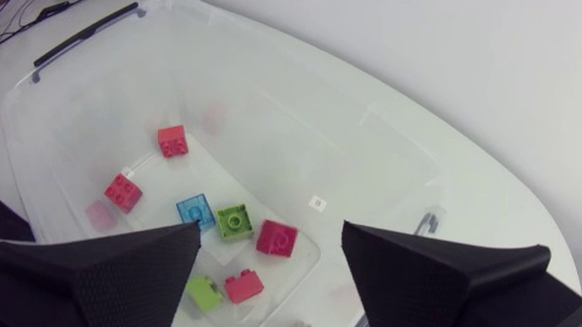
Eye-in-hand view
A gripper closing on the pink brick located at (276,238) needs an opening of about 1.4 inches.
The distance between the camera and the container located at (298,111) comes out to 7.6 inches.
